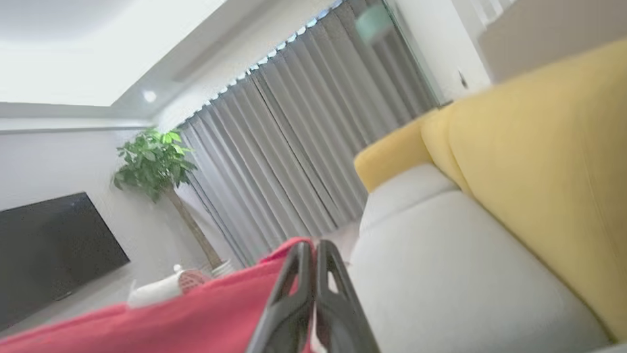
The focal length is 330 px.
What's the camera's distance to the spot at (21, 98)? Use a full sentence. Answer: The z-distance from the camera to the spot at (21, 98) is 2.45 metres.
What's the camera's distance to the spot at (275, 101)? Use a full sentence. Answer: The z-distance from the camera to the spot at (275, 101) is 3.83 metres.
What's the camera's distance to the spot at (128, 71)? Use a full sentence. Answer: The z-distance from the camera to the spot at (128, 71) is 3.04 metres.
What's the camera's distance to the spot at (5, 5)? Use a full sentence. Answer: The z-distance from the camera to the spot at (5, 5) is 1.93 metres.
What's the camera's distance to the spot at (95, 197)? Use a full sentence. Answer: The z-distance from the camera to the spot at (95, 197) is 2.91 metres.
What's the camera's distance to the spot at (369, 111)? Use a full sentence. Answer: The z-distance from the camera to the spot at (369, 111) is 3.61 metres.
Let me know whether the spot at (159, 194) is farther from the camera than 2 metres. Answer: Yes
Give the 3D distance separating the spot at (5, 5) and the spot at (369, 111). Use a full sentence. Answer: The vector from the spot at (5, 5) to the spot at (369, 111) has a length of 2.89 metres.
